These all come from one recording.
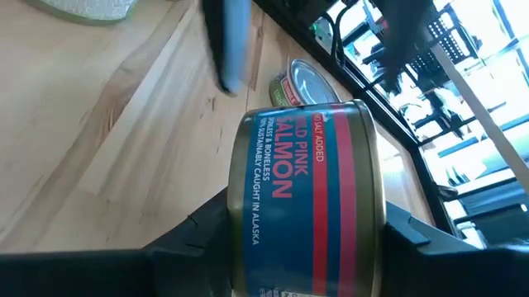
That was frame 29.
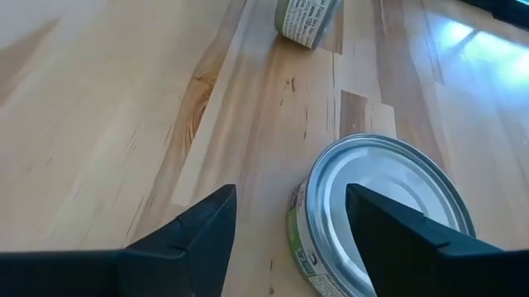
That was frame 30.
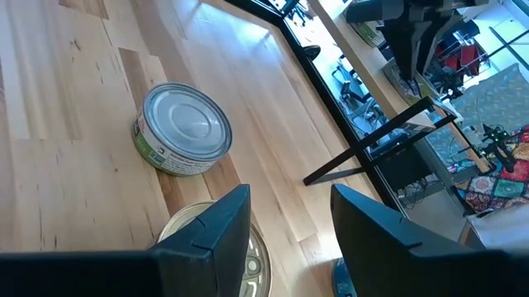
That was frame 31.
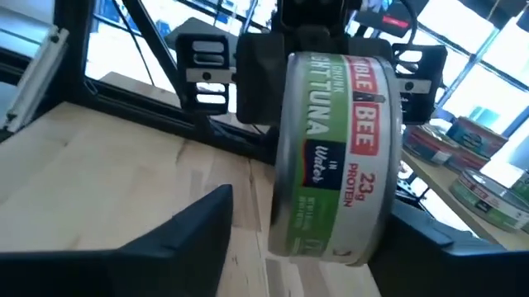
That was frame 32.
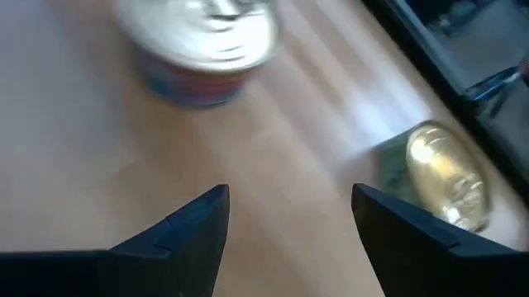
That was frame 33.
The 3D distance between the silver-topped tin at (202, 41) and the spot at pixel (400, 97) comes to 8.2 inches.
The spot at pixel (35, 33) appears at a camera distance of 5.7 inches.
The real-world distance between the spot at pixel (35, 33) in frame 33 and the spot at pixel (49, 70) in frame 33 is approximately 1.0 inches.
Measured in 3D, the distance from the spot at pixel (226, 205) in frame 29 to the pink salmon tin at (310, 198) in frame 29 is 1.0 inches.
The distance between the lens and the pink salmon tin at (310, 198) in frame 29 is 2.9 inches.
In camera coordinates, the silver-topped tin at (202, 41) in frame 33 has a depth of 5.3 inches.
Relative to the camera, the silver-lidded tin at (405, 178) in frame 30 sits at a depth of 5.2 inches.
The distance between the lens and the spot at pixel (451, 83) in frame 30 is 9.6 inches.
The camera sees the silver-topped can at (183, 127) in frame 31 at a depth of 9.1 inches.
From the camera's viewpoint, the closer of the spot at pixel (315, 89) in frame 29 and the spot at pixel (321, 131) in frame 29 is the spot at pixel (321, 131) in frame 29.
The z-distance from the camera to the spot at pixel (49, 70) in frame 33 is 5.5 inches.
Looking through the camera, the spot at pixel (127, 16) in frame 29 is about 7.6 inches away.
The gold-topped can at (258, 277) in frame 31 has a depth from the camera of 7.4 inches.
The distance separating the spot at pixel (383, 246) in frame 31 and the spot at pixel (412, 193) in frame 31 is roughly 125.9 inches.
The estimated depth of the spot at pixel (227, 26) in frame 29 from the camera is 3.6 inches.
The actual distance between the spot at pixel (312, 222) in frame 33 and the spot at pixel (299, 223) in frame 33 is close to 0.4 inches.
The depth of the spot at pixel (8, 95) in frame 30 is 5.4 inches.
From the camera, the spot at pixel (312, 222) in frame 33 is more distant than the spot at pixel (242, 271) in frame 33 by 1.1 inches.
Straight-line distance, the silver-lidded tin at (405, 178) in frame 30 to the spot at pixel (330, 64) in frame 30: 4.6 inches.
